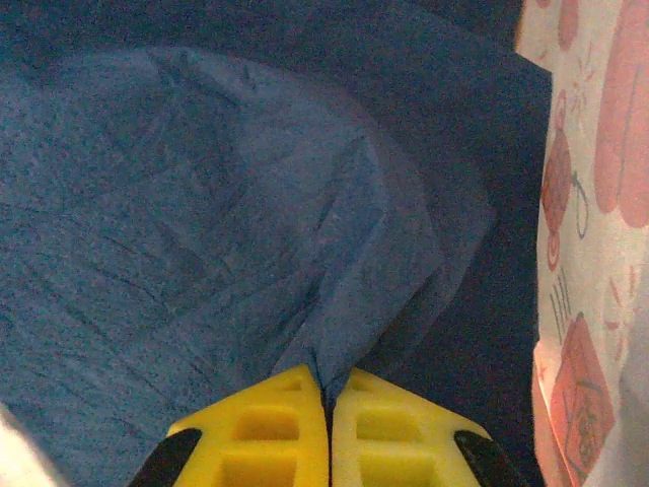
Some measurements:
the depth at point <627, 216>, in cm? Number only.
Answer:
8.2
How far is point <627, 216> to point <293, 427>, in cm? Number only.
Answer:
8.0
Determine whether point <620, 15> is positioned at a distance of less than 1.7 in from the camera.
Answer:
no
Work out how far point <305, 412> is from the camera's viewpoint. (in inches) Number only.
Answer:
2.7
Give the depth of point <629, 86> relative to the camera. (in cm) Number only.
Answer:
8.7
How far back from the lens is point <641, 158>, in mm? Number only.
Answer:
79
